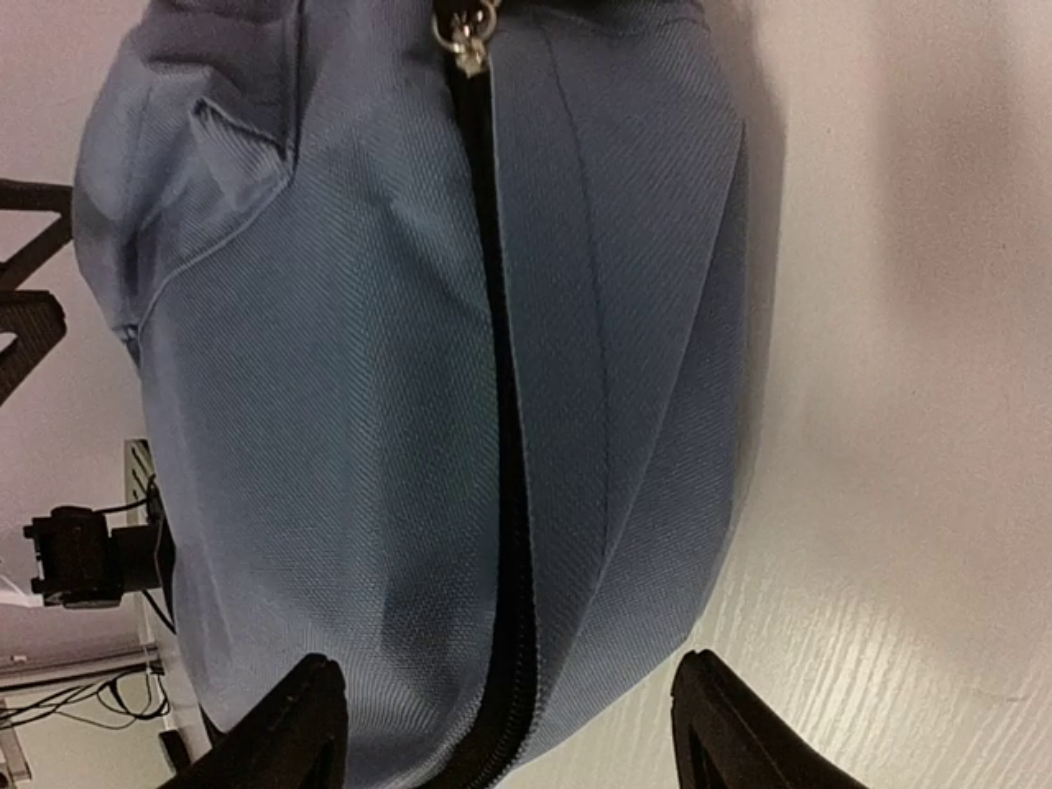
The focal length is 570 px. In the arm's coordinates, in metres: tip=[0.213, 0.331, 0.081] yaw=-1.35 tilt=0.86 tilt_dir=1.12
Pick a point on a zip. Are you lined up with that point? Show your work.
Zip: at (513, 551)
Spot straight below the gripper: (637, 618)
Offset right in the picture ~ -0.008 m
Offset up in the picture ~ 0.022 m
Picture right, in the arm's axes = (cos(yaw), sin(yaw)) = (cos(-1.35), sin(-1.35)) = (0.219, -0.976)
Picture up, in the arm's axes = (-sin(yaw), cos(yaw)) = (0.976, 0.219)
Move = offset right * picture right + offset up * picture up = -0.008 * (0.219, -0.976) + 0.022 * (0.976, 0.219) = (0.020, 0.013) m
Goal = tip + move = (0.213, 0.331) + (0.020, 0.013) = (0.233, 0.344) m
Distance to move = sqrt(0.020**2 + 0.013**2) = 0.024 m
Lined up (within 0.02 m)? 0.024 >= 0.02, so no
